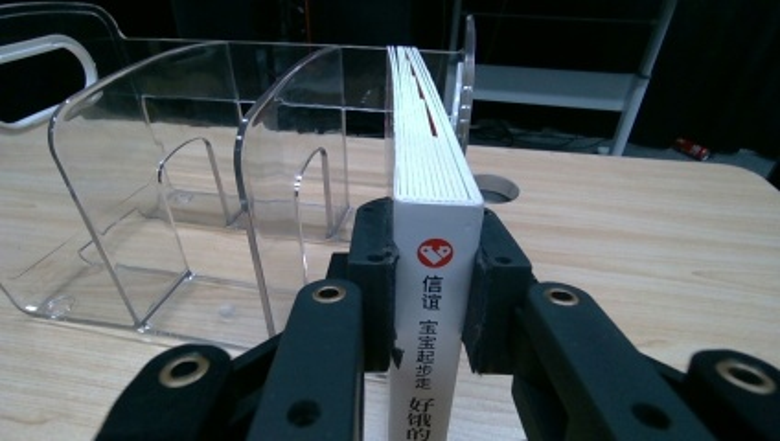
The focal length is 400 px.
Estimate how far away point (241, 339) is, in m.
0.218
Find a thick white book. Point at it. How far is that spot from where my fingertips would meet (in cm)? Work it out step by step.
Where the fingertips would meet: pixel (421, 243), depth ≈ 11.2 cm
Thick white book: pixel (442, 237), depth ≈ 7.8 cm
Forward = object depth - fingertip depth = 7.8 - 11.2 = -3.4 cm
Right of the fingertips ≈ 0.1 cm
Down from the fingertips ≈ -0.3 cm
Total distance = sqrt(forward^2 + right^2 + down^2) = sqrt((-3.4)^2 + 0.1^2 + (-0.3)^2) = 3.4 cm
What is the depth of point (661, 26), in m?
1.371
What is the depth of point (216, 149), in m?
0.275
